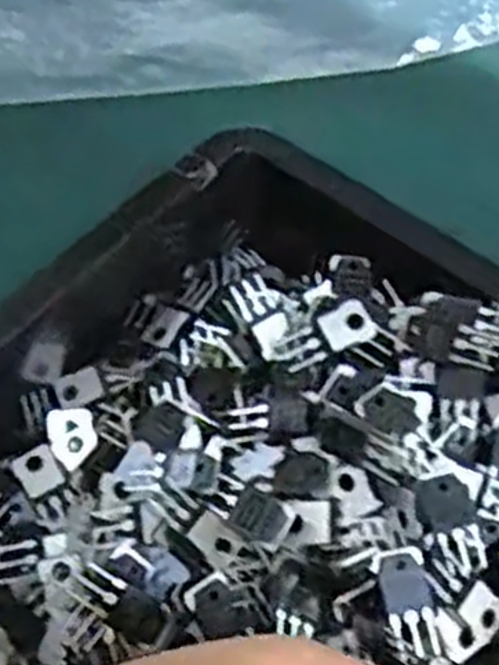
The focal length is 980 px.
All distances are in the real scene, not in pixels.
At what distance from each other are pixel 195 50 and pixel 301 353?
26.1cm

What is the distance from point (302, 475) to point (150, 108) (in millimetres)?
280

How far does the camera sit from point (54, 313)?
0.384 m

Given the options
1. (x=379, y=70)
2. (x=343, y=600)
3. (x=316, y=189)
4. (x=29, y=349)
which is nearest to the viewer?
(x=343, y=600)

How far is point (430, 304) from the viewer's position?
350 mm

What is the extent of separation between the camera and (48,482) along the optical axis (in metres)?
0.361

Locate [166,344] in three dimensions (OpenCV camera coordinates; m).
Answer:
(-0.032, 0.005, 0.377)

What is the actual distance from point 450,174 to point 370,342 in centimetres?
23.8

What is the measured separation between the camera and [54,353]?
0.386 metres

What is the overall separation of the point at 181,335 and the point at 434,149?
24.1cm

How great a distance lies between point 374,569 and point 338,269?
0.117 meters

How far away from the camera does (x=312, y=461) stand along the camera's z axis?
327mm

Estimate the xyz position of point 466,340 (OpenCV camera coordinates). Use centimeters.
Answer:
(7.7, 0.3, 34.8)

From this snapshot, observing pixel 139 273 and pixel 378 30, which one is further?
pixel 378 30

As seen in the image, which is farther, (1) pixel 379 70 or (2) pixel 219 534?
(1) pixel 379 70

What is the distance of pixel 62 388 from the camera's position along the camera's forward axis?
14.89 inches

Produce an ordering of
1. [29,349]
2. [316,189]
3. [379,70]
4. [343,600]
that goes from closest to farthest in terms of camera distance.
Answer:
[343,600] → [29,349] → [316,189] → [379,70]

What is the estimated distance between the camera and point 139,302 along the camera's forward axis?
397 millimetres

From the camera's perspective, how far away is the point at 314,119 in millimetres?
542

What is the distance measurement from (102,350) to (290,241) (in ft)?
0.331

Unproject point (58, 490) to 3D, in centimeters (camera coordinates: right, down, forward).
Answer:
(-7.0, 5.8, 36.0)

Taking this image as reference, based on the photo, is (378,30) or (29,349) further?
(378,30)

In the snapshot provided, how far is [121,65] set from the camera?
0.540 m
